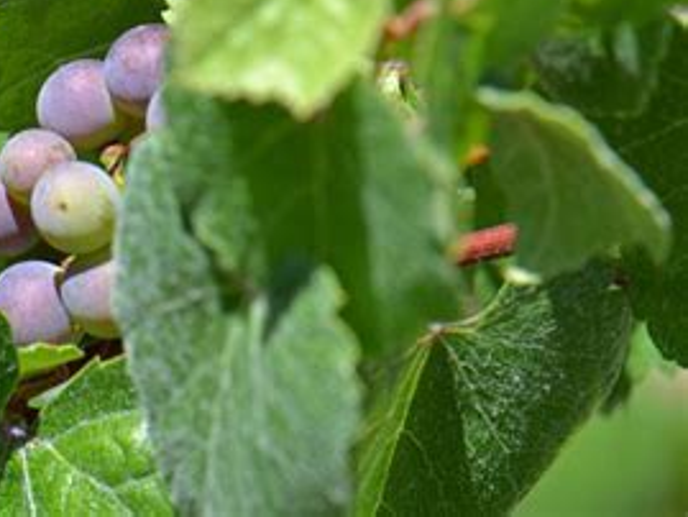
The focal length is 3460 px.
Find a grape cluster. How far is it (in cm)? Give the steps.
Location: (65, 190)
Opposite edges: (16, 341), (126, 31)
Size in pixels = √((126 − 16)² + (341 − 31)²) = 329 px
Actual size ≈ 5.1 cm
Distance = focal length × actual size ÷ size in pixels = 3460 × 5.1 ÷ 329 = 53.6 cm
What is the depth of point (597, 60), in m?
0.479
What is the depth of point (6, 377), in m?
0.526
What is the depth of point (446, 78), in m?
0.448
